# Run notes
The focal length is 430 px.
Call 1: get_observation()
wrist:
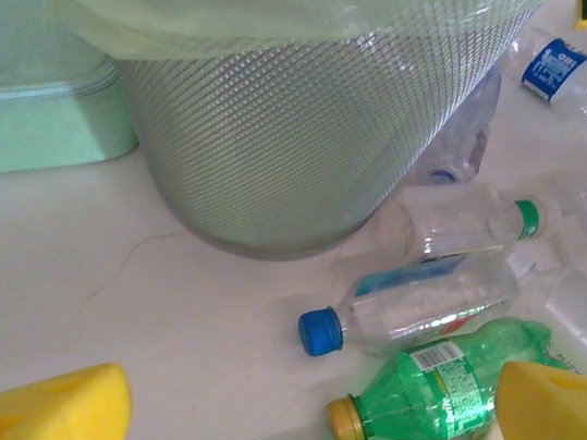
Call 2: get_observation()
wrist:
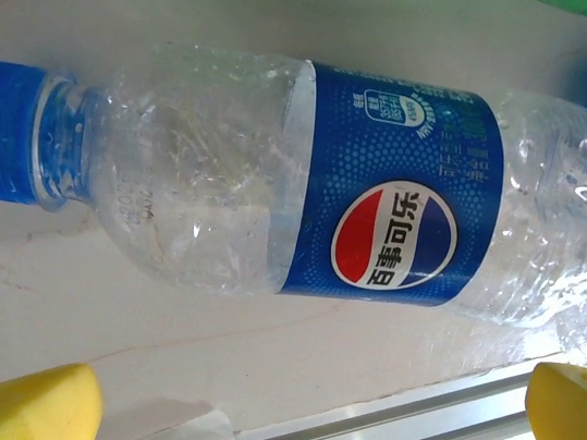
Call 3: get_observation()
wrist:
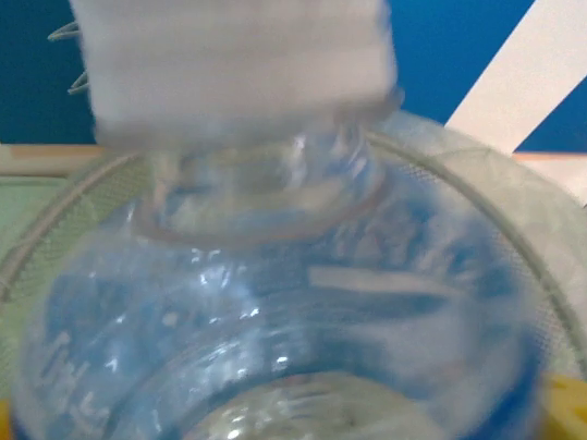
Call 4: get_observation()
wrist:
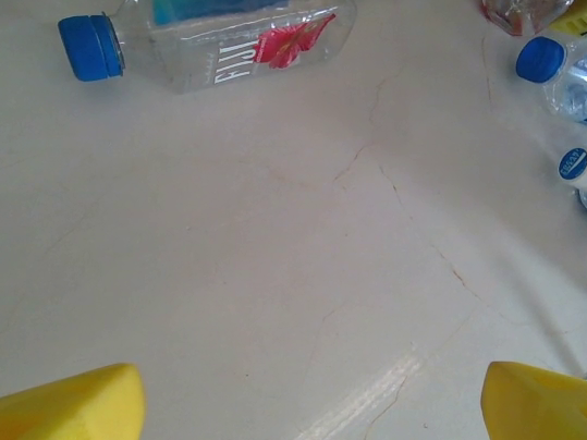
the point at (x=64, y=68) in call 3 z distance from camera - 31.5 cm.
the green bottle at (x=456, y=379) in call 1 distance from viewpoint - 26.3 cm.
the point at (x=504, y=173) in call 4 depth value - 32.8 cm.
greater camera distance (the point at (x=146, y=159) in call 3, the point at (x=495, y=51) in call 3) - The point at (x=495, y=51) in call 3.
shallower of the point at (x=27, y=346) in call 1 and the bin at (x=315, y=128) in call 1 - The bin at (x=315, y=128) in call 1.
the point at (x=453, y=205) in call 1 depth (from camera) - 33.2 cm.
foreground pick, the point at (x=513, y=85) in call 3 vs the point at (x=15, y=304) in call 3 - The point at (x=15, y=304) in call 3.
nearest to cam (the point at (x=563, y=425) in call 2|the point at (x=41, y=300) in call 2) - The point at (x=563, y=425) in call 2.
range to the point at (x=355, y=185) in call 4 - 28.3 cm.
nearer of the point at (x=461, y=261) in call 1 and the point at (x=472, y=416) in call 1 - The point at (x=472, y=416) in call 1.
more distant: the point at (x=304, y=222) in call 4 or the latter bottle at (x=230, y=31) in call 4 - The point at (x=304, y=222) in call 4.
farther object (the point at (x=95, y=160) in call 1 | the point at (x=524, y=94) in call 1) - The point at (x=524, y=94) in call 1.
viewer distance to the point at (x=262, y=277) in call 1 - 33.6 cm.
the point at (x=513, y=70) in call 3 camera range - 40.1 cm.
